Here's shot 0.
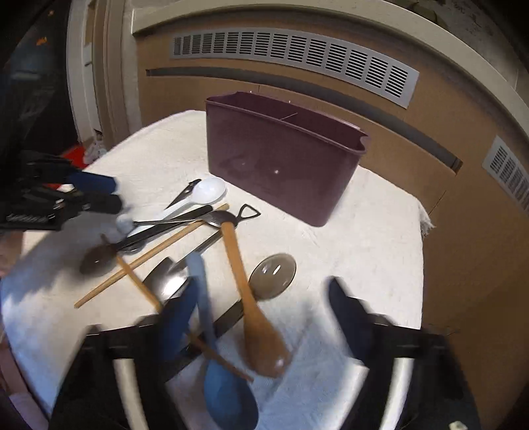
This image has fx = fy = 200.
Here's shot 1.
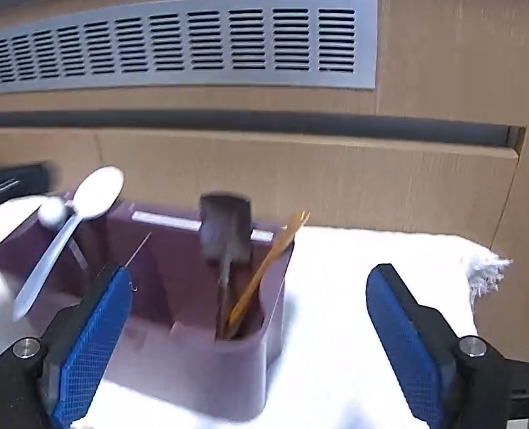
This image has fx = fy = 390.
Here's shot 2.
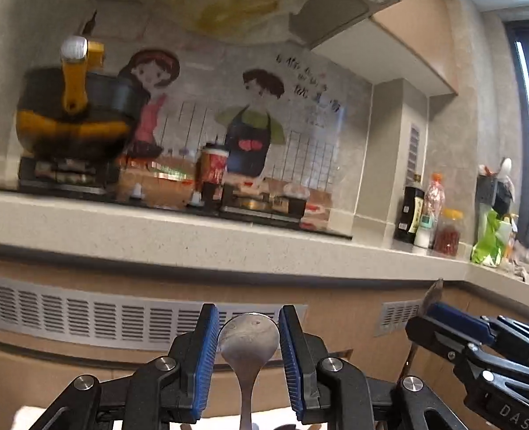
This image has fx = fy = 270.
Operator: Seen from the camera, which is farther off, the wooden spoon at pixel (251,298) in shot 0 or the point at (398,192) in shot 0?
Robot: point at (398,192) in shot 0
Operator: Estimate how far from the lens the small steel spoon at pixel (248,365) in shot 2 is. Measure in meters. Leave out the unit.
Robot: 0.115
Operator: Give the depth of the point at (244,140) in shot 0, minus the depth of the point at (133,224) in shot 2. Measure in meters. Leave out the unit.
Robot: -0.062
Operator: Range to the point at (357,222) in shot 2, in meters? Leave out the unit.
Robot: 1.144
